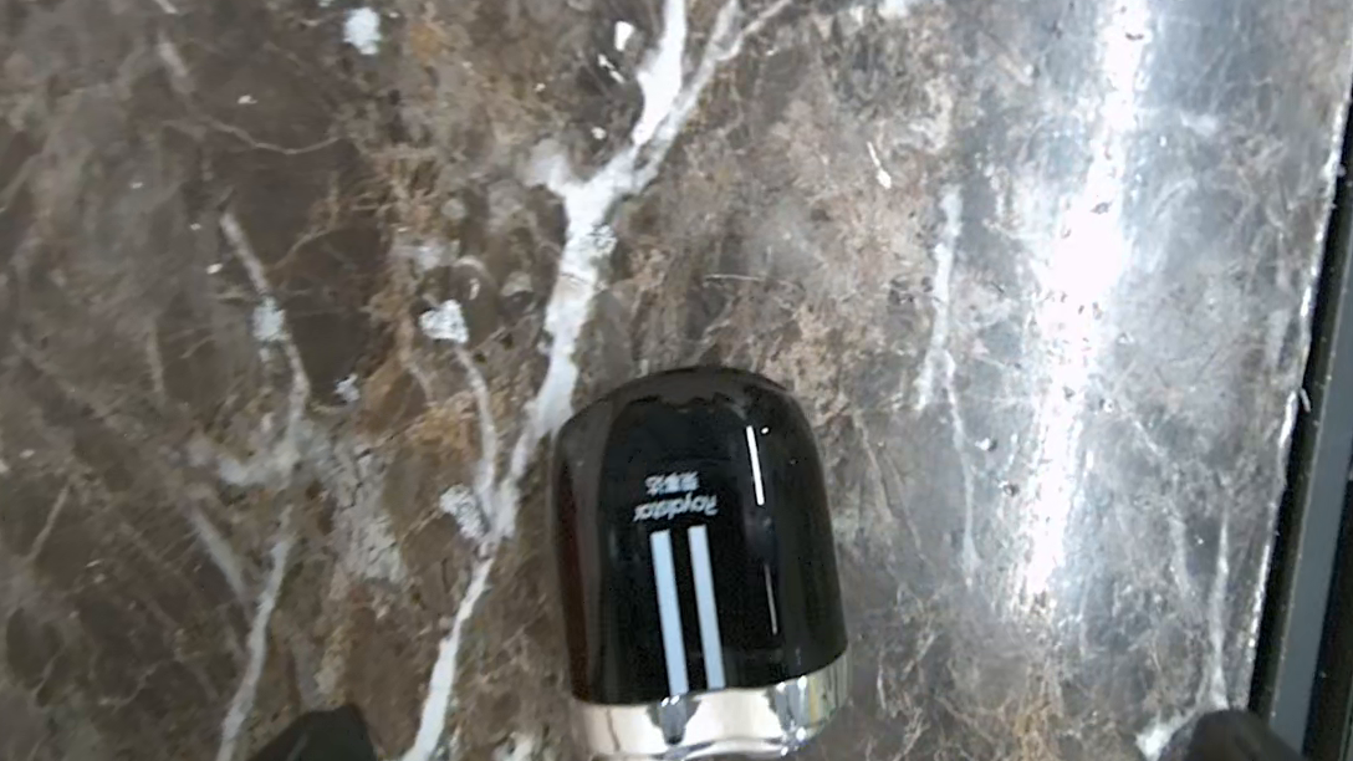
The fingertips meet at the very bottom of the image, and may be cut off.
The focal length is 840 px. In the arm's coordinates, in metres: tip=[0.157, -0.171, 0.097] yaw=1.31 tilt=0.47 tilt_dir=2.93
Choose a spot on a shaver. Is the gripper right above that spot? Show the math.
Shaver: pixel (690, 491)
Going straight down, the gripper lands at: (786, 561)
Error right in the picture ≈ -0.017 m
Error up in the picture ≈ 0.013 m
Picture right, in the arm's axes = (cos(yaw), sin(yaw)) = (cos(1.31), sin(1.31)) = (0.258, 0.966)
Picture up, in the arm's axes = (-sin(yaw), cos(yaw)) = (-0.966, 0.258)
Move = error right × picture right + error up × picture up = -0.017 × (0.258, 0.966) + 0.013 × (-0.966, 0.258) = (-0.017, -0.013) m
New position = tip + move = (0.157, -0.171) + (-0.017, -0.013) = (0.140, -0.184) m
Length of the move = √((-0.017)² + (-0.013)²) = 0.021 m
Lined up (within 0.02 m)? 0.021 ≥ 0.02, so no
